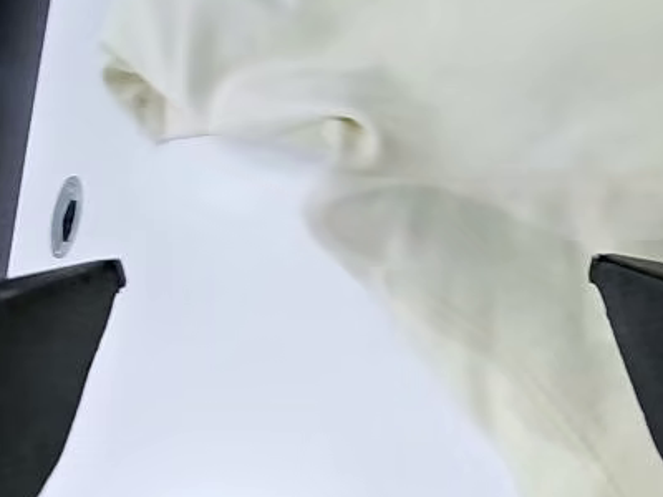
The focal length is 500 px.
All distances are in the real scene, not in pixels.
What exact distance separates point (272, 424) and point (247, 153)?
12.4cm

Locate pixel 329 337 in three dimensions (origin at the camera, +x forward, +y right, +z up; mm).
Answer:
(182, -1, -32)

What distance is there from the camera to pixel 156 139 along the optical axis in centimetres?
32.3

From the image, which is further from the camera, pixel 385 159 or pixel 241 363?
pixel 241 363

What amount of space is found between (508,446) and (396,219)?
0.249 ft

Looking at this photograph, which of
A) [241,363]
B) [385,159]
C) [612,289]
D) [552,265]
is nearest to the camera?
[612,289]

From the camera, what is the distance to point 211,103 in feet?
0.901

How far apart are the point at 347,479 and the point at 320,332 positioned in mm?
51

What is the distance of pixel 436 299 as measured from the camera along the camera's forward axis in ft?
0.480

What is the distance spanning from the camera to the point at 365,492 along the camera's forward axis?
0.158m

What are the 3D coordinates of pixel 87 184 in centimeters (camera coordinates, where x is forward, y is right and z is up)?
(41.0, -18.3, 4.8)

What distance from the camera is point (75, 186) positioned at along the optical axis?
429 millimetres

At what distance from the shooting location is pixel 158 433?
0.268 meters

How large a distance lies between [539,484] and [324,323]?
0.302 feet

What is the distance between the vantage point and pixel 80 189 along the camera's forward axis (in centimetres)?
41.8

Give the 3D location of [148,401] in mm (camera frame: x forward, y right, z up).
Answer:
(282, -97, -83)

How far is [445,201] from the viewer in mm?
150

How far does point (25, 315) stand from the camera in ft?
0.256

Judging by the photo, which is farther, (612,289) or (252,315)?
(252,315)

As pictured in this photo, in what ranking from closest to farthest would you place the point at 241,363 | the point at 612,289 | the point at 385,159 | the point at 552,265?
1. the point at 612,289
2. the point at 552,265
3. the point at 385,159
4. the point at 241,363

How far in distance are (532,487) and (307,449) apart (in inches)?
3.42

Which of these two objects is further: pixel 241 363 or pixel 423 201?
pixel 241 363

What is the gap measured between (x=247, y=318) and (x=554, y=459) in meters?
0.144
